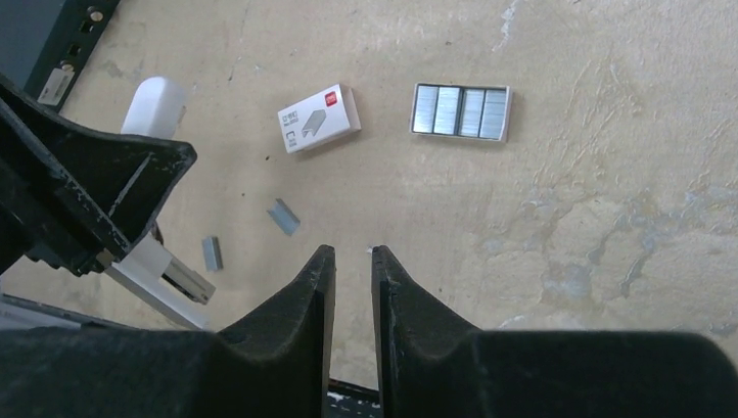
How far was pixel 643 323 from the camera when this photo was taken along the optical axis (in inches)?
8.86

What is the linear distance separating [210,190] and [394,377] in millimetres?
329

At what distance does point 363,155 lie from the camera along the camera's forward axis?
29.8 cm

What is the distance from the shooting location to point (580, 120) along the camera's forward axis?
0.233m

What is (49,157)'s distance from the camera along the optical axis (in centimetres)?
18.3

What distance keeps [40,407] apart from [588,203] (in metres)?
0.246

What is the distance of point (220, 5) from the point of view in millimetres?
354

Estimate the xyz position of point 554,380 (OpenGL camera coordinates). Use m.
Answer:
(0.014, -0.013, -0.032)

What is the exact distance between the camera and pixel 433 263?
0.911 feet

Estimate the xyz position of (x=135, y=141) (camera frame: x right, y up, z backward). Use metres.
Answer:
(-0.125, 0.036, -0.233)

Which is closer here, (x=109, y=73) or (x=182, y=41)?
(x=182, y=41)

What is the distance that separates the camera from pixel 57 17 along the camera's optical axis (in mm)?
396

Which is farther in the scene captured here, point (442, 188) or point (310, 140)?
point (310, 140)

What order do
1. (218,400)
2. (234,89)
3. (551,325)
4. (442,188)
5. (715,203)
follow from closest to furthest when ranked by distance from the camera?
(218,400) → (715,203) → (551,325) → (442,188) → (234,89)

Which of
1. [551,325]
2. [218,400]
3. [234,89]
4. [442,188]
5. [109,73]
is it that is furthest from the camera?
[109,73]

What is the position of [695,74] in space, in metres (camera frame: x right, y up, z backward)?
(0.152, 0.063, -0.209)

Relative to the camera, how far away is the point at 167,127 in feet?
0.864

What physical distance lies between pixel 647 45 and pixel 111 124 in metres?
0.450

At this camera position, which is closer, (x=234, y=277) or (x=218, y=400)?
(x=218, y=400)

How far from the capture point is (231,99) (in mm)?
354

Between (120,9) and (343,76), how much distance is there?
272 mm

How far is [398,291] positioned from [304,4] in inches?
10.78

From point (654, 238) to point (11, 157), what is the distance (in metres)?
0.298
